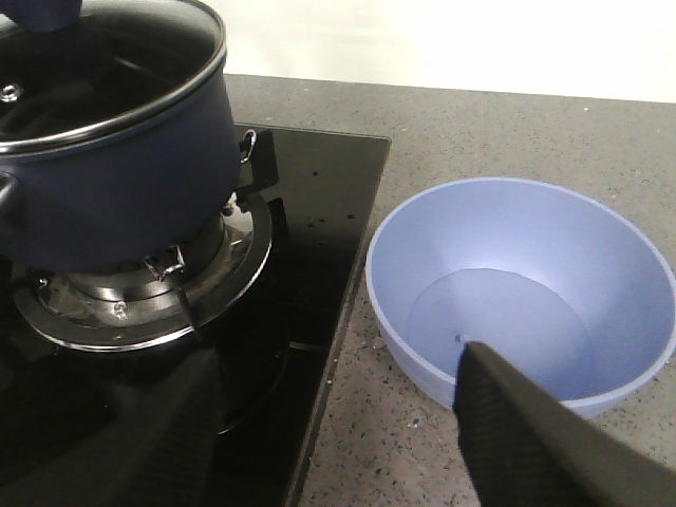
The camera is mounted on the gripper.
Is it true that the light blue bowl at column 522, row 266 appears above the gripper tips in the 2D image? Yes.
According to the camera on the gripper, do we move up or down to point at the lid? Shift up, then it points at the lid.
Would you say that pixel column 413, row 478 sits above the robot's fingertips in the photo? No.
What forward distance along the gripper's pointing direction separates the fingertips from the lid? The lid: 16.8 centimeters.
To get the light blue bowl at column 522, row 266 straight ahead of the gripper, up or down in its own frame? It's down.
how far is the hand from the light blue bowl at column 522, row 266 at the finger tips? 24.6 centimeters in a straight line.
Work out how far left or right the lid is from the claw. That's 12.5 centimeters left.
